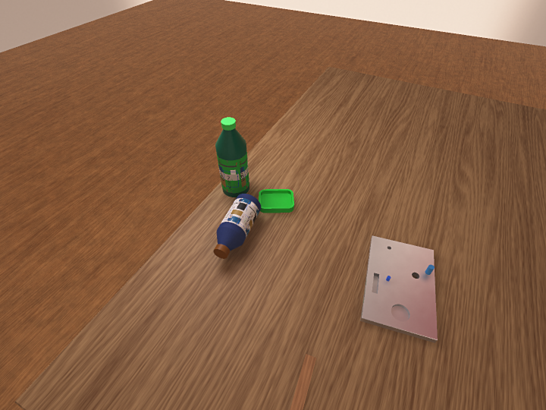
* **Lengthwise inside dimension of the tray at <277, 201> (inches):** 3 inches
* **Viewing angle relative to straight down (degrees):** 44 degrees
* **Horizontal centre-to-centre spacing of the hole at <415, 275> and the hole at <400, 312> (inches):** 4 inches
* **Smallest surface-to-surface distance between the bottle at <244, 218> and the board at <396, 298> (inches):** 10 inches
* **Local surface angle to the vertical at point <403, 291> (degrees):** 90 degrees
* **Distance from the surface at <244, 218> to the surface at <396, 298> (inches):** 13 inches
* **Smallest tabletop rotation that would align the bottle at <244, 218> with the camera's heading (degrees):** 20 degrees
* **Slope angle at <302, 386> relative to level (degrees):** 0 degrees
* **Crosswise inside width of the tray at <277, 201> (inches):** 2 inches
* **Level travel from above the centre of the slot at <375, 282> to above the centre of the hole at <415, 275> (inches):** 3 inches
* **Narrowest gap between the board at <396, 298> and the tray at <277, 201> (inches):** 7 inches
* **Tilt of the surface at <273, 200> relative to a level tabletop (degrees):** 0 degrees
